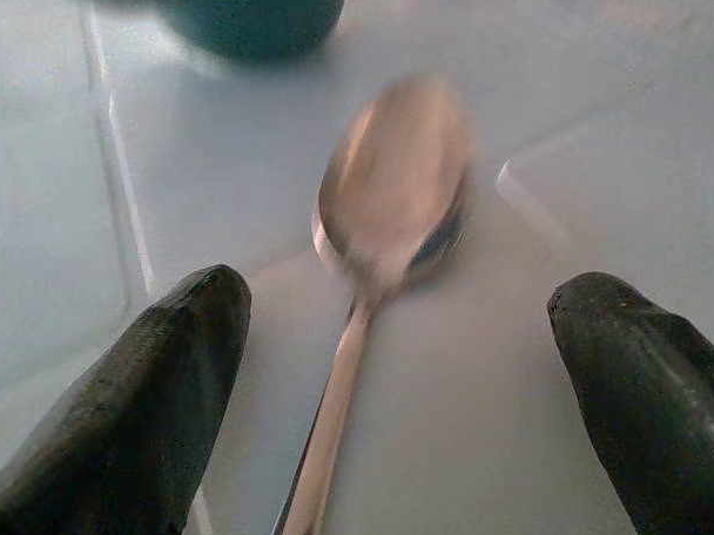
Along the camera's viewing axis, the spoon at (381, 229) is 5in out.
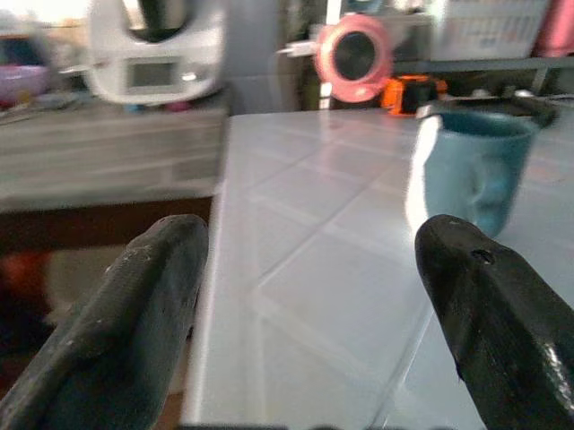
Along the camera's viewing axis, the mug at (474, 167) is 9in out.
